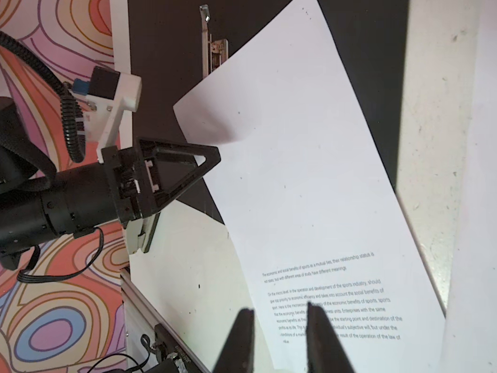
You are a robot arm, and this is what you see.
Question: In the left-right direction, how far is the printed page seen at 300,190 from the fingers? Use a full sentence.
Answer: In the left-right direction, the printed page seen at 300,190 is displaced from the claw by 2.6 centimeters to the right.

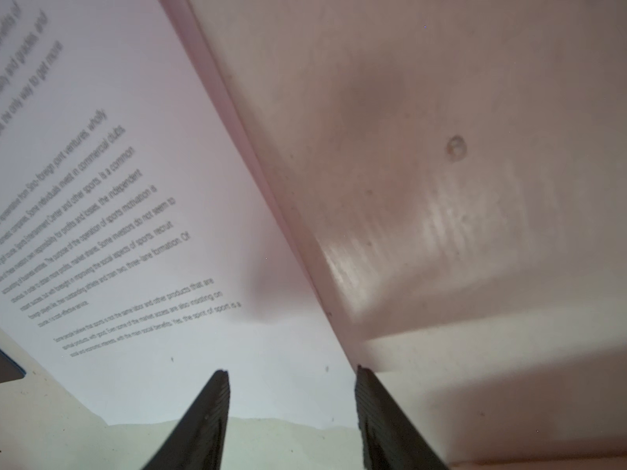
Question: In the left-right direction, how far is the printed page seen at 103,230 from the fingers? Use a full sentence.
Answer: In the left-right direction, the printed page seen at 103,230 is displaced from the claw by 7.5 centimeters to the left.

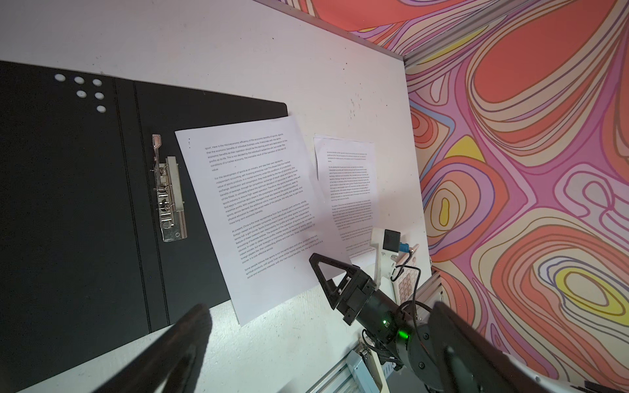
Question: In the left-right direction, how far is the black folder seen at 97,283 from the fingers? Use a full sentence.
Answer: In the left-right direction, the black folder seen at 97,283 is displaced from the claw by 25.2 centimeters to the left.

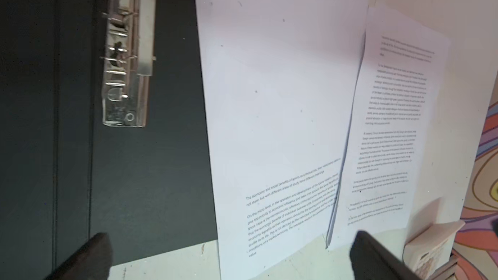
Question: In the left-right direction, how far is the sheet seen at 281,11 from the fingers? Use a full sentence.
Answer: In the left-right direction, the sheet seen at 281,11 is displaced from the claw by 5.2 centimeters to the right.

